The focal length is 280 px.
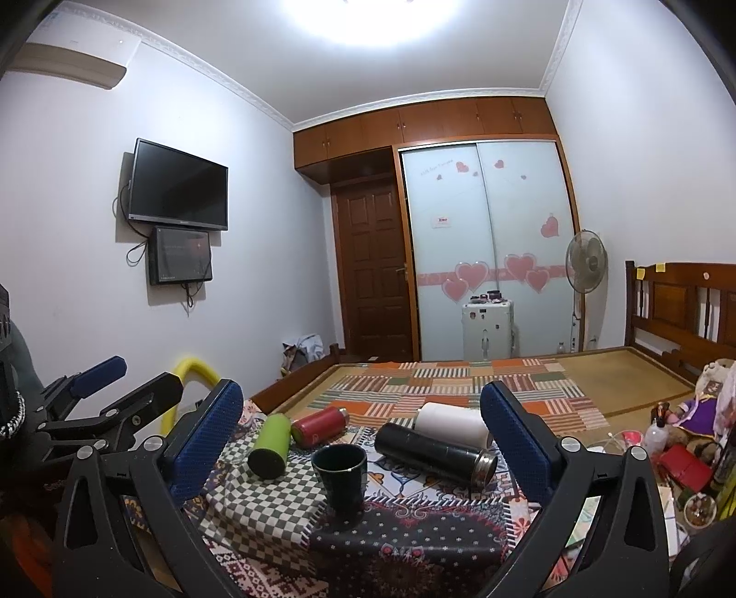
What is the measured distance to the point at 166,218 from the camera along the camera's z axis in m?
1.110

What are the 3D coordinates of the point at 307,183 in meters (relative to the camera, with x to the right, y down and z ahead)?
(-0.571, -1.273, 2.820)

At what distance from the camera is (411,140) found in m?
2.204

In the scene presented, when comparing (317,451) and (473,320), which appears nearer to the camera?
(317,451)

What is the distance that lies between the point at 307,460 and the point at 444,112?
8.939 ft

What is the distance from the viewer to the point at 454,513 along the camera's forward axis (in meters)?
0.286

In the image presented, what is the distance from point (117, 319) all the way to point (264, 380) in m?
1.222

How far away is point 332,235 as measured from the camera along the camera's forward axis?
320.1cm

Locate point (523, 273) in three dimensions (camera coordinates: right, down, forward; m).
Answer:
(1.363, -0.240, 2.091)

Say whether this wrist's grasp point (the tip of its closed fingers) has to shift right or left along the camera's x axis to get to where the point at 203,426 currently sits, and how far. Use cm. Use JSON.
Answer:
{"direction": "left", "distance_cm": 5.7}

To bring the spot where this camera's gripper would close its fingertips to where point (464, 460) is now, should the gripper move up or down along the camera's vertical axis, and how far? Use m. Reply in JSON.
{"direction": "down", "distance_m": 0.187}

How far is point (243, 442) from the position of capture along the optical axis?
554mm

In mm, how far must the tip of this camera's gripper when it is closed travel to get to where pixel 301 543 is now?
312

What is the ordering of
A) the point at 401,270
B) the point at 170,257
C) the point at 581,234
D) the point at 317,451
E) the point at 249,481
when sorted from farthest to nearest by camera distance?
the point at 401,270
the point at 581,234
the point at 170,257
the point at 249,481
the point at 317,451

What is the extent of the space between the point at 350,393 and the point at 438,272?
144.5cm

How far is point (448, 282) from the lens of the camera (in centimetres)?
231.5

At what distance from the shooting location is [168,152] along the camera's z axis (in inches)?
41.67

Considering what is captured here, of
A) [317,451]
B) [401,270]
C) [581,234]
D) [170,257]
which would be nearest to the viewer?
[317,451]

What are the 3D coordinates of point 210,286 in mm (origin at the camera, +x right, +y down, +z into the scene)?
(-889, -94, 1512)

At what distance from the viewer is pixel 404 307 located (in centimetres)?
303.0

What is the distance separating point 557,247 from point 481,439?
2.275m

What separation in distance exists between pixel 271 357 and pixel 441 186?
1.984m

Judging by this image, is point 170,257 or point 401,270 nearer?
point 170,257

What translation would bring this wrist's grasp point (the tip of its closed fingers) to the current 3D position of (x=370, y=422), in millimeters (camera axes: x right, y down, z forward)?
(34, 395, 831)

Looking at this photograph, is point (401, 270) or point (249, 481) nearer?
point (249, 481)

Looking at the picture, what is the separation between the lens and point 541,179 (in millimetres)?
1939

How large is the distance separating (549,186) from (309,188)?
2.398 m
